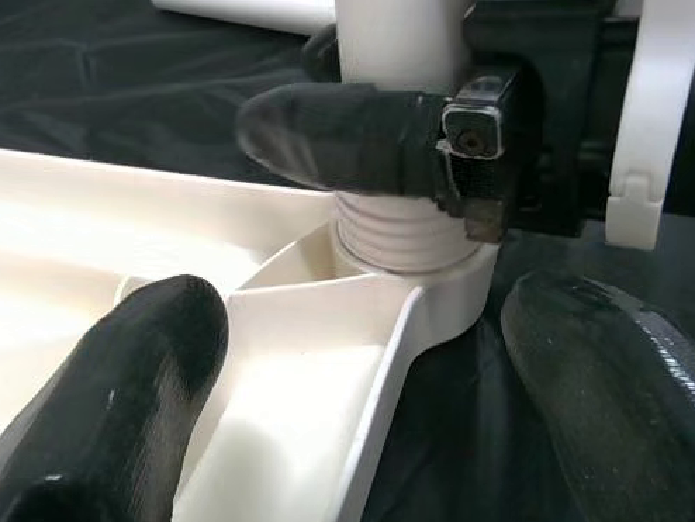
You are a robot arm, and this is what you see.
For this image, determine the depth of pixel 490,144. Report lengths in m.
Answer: Around 0.112 metres
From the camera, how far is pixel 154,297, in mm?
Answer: Around 85 millimetres
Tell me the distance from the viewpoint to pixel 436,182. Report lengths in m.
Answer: Around 0.127 metres
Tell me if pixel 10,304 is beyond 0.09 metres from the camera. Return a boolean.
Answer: True
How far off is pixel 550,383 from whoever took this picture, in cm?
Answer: Around 8.6 centimetres
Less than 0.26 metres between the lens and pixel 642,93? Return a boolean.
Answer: True
